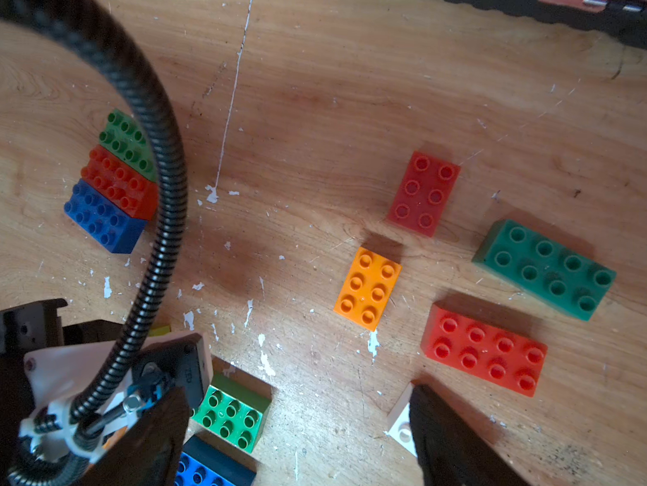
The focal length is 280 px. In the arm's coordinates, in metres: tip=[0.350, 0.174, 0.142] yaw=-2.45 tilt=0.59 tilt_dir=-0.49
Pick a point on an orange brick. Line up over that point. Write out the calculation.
Orange brick: at (367, 287)
Spot straight below the gripper: (342, 326)
Gap right in the picture ≈ 0.020 m
Gap up in the picture ≈ 0.030 m
Picture right, in the arm's axes = (cos(yaw), sin(yaw)) = (cos(-2.45), sin(-2.45)) = (-0.770, -0.638)
Picture up, in the arm's axes = (-sin(yaw), cos(yaw)) = (0.638, -0.770)
Move = gap right × picture right + gap up × picture up = 0.020 × (-0.770, -0.638) + 0.030 × (0.638, -0.770) = (0.004, -0.036) m
Goal = tip + move = (0.350, 0.174) + (0.004, -0.036) = (0.354, 0.138) m
Distance to move = √(0.004² + (-0.036)²) = 0.036 m
Already lined up (within 0.02 m)? 0.036 ≥ 0.02, so no
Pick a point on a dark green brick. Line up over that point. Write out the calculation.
Dark green brick: at (545, 268)
Spot straight below the gripper: (342, 326)
Gap right in the picture ≈ 0.126 m
Gap up in the picture ≈ 0.042 m
Picture right, in the arm's axes = (cos(yaw), sin(yaw)) = (cos(-2.45), sin(-2.45)) = (-0.770, -0.638)
Picture up, in the arm's axes = (-sin(yaw), cos(yaw)) = (0.638, -0.770)
Move = gap right × picture right + gap up × picture up = 0.126 × (-0.770, -0.638) + 0.042 × (0.638, -0.770) = (-0.070, -0.113) m
Goal = tip + move = (0.350, 0.174) + (-0.070, -0.113) = (0.280, 0.061) m
Distance to move = √((-0.070)² + (-0.113)²) = 0.133 m
Already lined up (within 0.02 m)? 0.133 ≥ 0.02, so no
